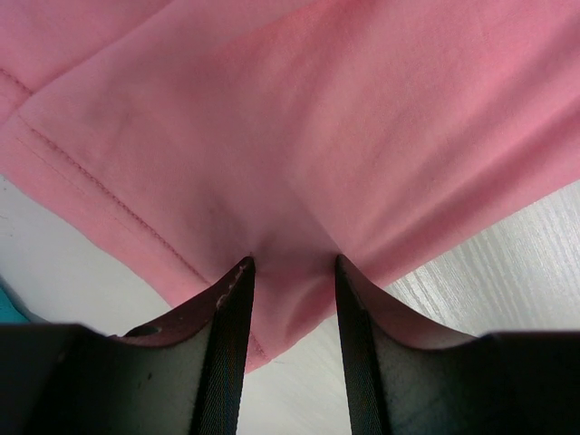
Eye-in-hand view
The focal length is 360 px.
Camera-wise, the point at (420, 139) or the point at (88, 226), which is closer?
point at (420, 139)
Which object has the greater depth, the point at (133, 145) or the point at (436, 285)?
point at (436, 285)
How far does the camera sit from the point at (6, 128)? Report lengths in mm. Roughly is fine.
124
Now find how far the point at (88, 226) is from the point at (133, 145). Report lengths in mm. Roughly is fine.
42
How far away does the point at (459, 193) sit from the point where this was shot? Report lengths in mm. Roughly is fine.
133
What is the depth value of the point at (285, 72)? Report lengths in mm. Roughly is fine.
113
